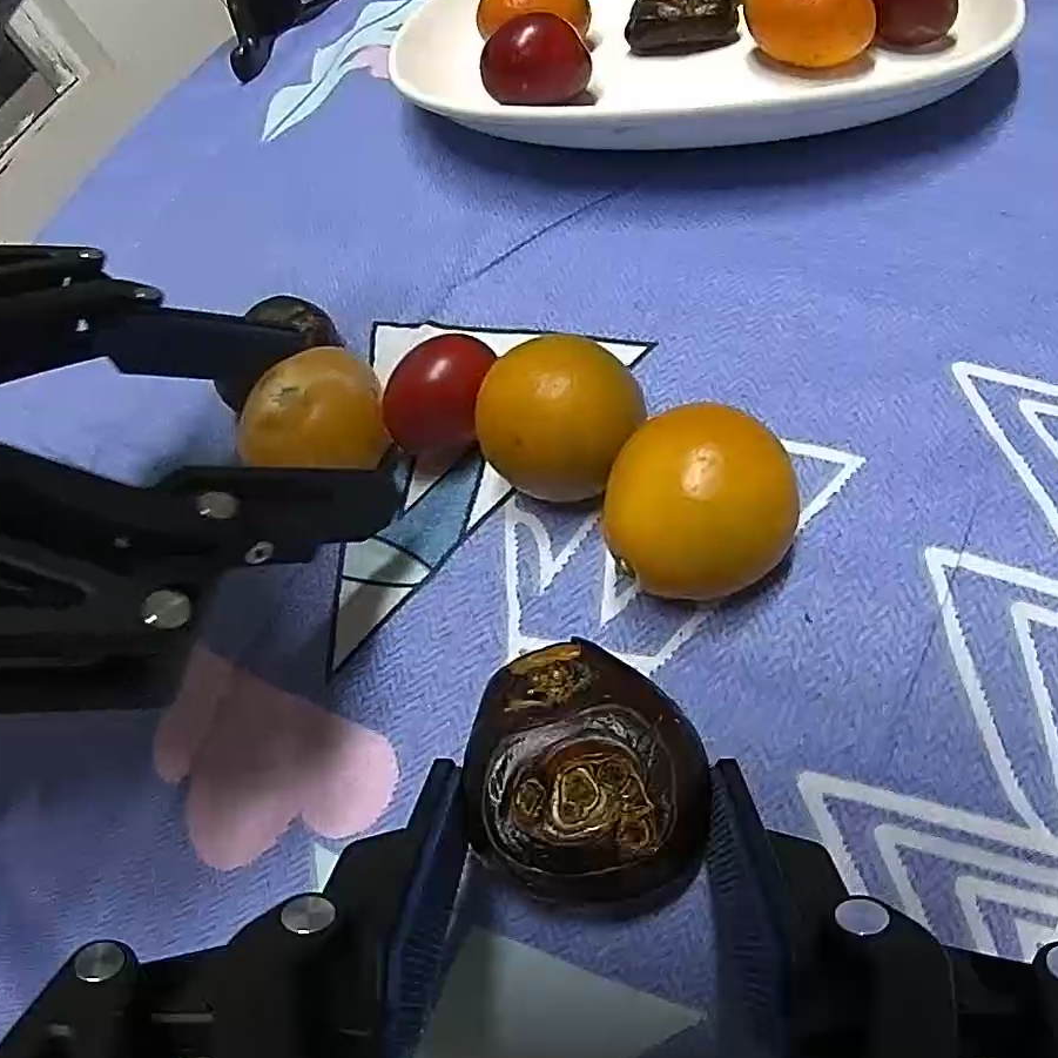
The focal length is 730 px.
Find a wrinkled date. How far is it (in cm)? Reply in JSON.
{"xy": [585, 784], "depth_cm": 11.0}
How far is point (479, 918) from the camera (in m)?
0.132
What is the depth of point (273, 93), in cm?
33.6
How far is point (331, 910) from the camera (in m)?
0.076
